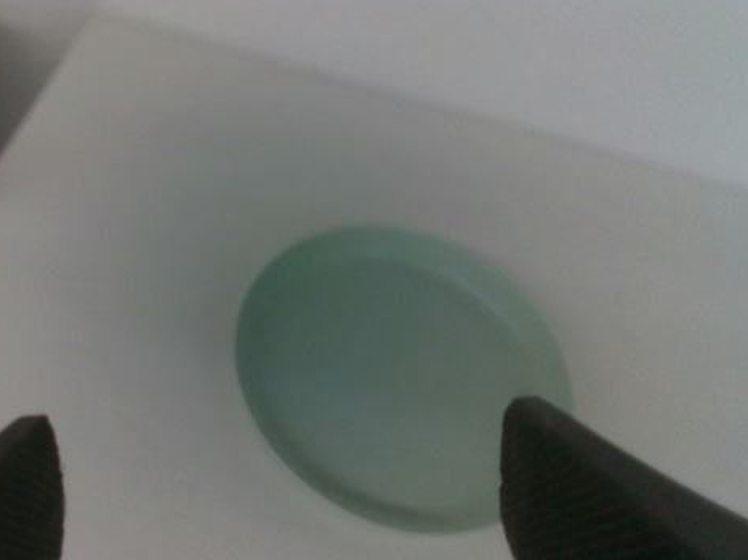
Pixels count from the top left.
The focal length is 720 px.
How far should the end effector advance along its axis to be level with the mint green bowl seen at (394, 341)? Reply in plain English.
Something like 10.4 inches.
Please say if the mint green bowl is on the left or right of the tool. Reply in plain English.
I'm going with right.
